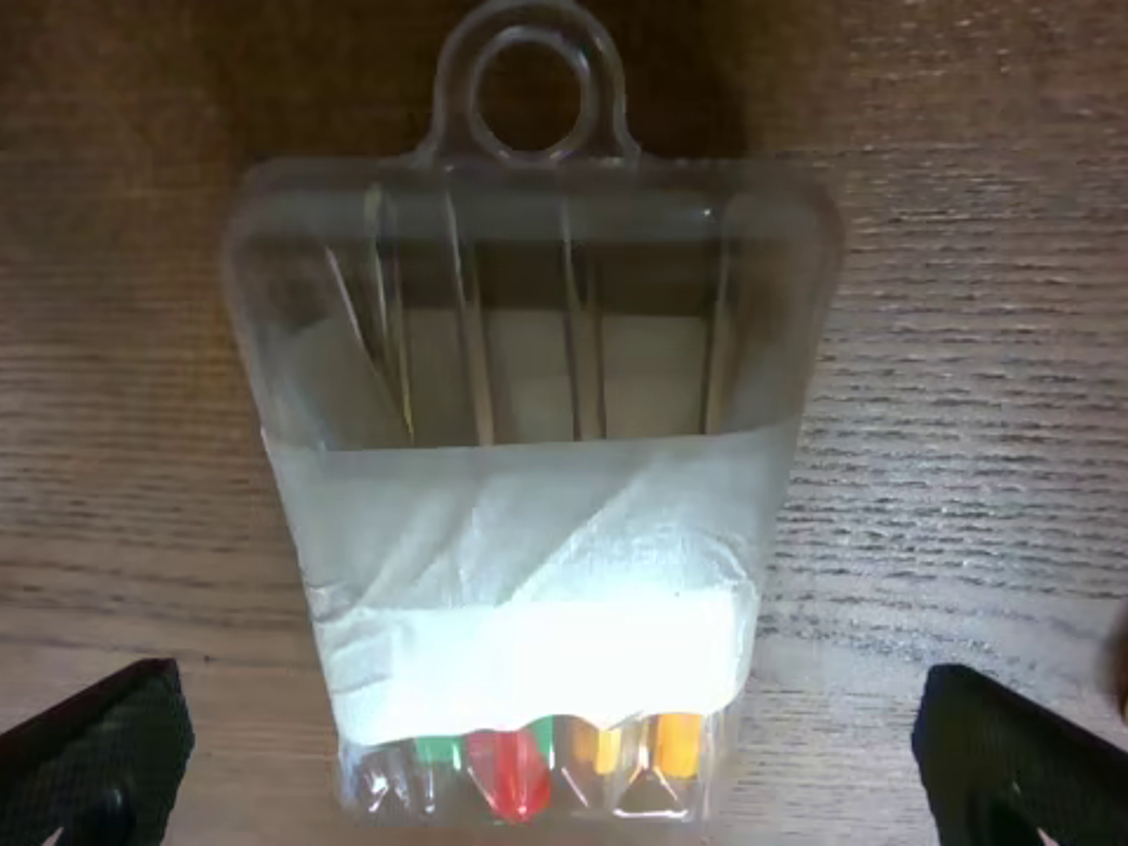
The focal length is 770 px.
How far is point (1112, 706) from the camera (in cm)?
14.2
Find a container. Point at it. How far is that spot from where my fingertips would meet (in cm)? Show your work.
Where the fingertips would meet: pixel (541, 700), depth ≈ 9.5 cm
Container: pixel (527, 318), depth ≈ 10.9 cm
Forward = object depth - fingertip depth = 10.9 - 9.5 = 1.4 cm
Right of the fingertips ≈ -0.2 cm
Down from the fingertips ≈ -4.9 cm
Distance = √(forward² + right² + down²) = √(1.4² + (-0.2)² + (-4.9)²) = 5.1 cm
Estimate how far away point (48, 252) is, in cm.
12.0
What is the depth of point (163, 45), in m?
0.105
